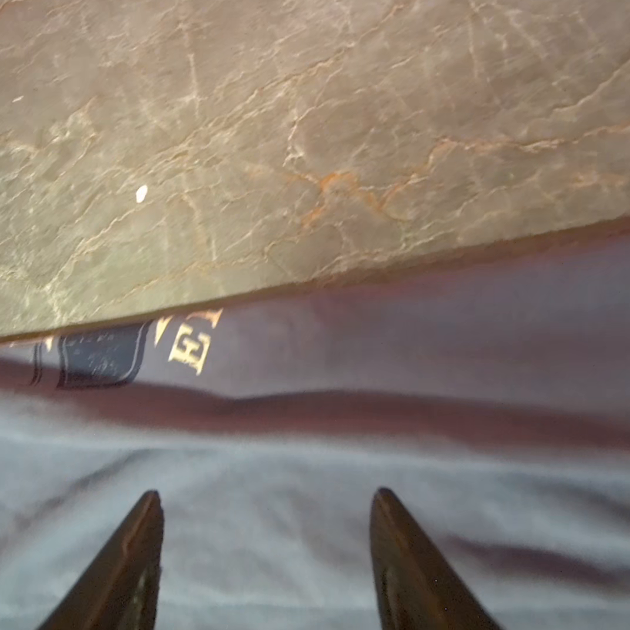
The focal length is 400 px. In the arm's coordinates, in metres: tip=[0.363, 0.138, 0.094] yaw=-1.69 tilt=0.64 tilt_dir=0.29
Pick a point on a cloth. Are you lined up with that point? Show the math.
Cloth: at (583, 402)
Spot straight below the gripper: (308, 434)
Gap right in the image ≈ 0.104 m
Gap up in the image ≈ 0.015 m
Image right, in the arm's axes = (cos(yaw), sin(yaw)) = (cos(-1.69), sin(-1.69)) = (-0.119, -0.993)
Image up, in the arm's axes = (-sin(yaw), cos(yaw)) = (0.993, -0.119)
Move = gap right · image right + gap up · image up = 0.104 · (-0.119, -0.993) + 0.015 · (0.993, -0.119) = (0.003, -0.105) m
Target = tip + move = (0.363, 0.138) + (0.003, -0.105) = (0.366, 0.033) m
Distance to move = √(0.003² + (-0.105)²) = 0.105 m
Lined up (within 0.02 m)? 0.105 ≥ 0.02, so no
